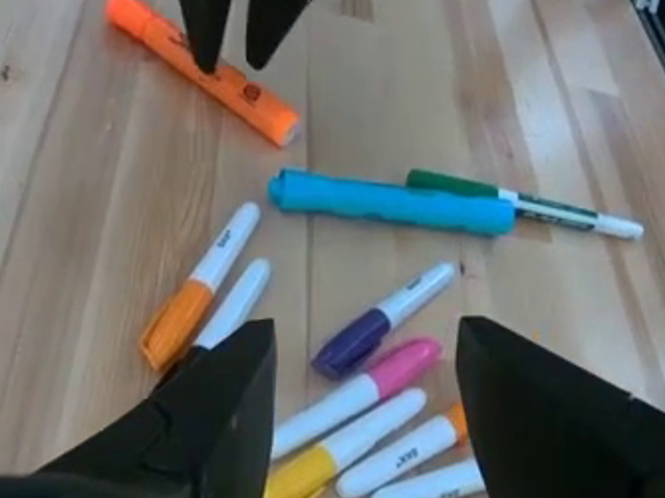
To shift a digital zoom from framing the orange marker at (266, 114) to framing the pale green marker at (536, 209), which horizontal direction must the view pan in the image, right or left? right
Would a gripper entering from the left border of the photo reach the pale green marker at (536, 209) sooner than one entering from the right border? no
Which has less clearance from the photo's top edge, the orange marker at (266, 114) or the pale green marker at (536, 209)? the orange marker
